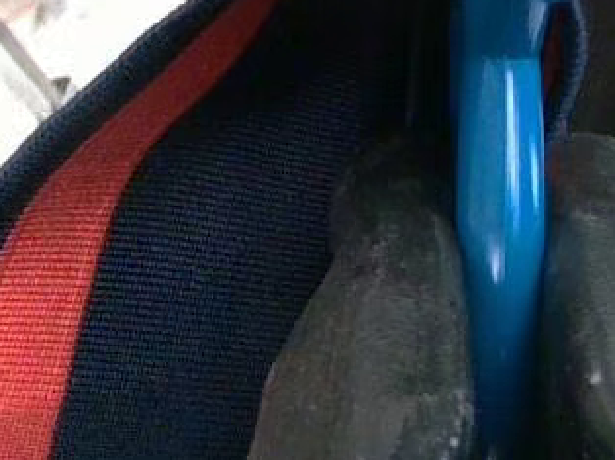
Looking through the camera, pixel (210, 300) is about 10 cm away.
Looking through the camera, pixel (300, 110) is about 10 cm away.
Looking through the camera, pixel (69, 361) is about 10 cm away.
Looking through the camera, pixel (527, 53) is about 7 cm away.
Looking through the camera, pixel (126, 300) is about 10 cm away.
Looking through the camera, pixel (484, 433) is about 7 cm away.
